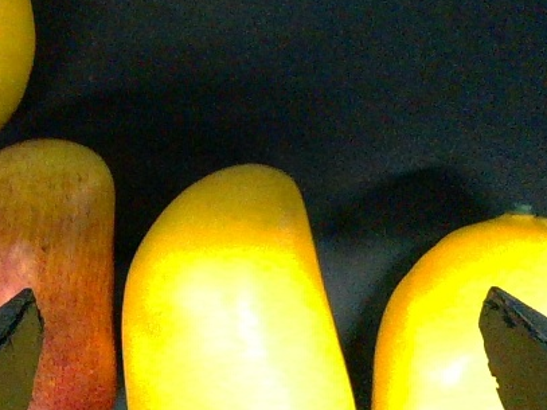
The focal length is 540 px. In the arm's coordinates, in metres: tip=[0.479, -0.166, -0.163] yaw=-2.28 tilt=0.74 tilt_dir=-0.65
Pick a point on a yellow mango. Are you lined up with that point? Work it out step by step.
Yellow mango: pixel (231, 340)
Where the gripper would land if it went straight down: (241, 303)
Error right in the image ≈ -0.003 m
Error up in the image ≈ -0.009 m
Image right, in the arm's axes = (cos(yaw), sin(yaw)) = (cos(-2.28), sin(-2.28)) = (-0.651, -0.759)
Image up, in the arm's axes = (-sin(yaw), cos(yaw)) = (0.759, -0.651)
Move = error right × image right + error up × image up = -0.003 × (-0.651, -0.759) + (-0.009) × (0.759, -0.651) = (-0.005, 0.008) m
Target = tip + move = (0.479, -0.166) + (-0.005, 0.008) = (0.474, -0.158) m
Distance to move = √((-0.005)² + 0.008²) = 0.009 m
Lined up (within 0.02 m)? 0.009 < 0.02, so yes
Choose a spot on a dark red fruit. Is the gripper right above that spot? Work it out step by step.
Dark red fruit: pixel (18, 273)
Where the gripper would land if it went straight down: (241, 303)
Error right in the image ≈ -0.057 m
Error up in the image ≈ 0.006 m
Image right, in the arm's axes = (cos(yaw), sin(yaw)) = (cos(-2.28), sin(-2.28)) = (-0.651, -0.759)
Image up, in the arm's axes = (-sin(yaw), cos(yaw)) = (0.759, -0.651)
Move = error right × image right + error up × image up = -0.057 × (-0.651, -0.759) + 0.006 × (0.759, -0.651) = (0.042, 0.039) m
Target = tip + move = (0.479, -0.166) + (0.042, 0.039) = (0.521, -0.127) m
Distance to move = √(0.042² + 0.039²) = 0.057 m
Lined up (within 0.02 m)? 0.057 ≥ 0.02, so no
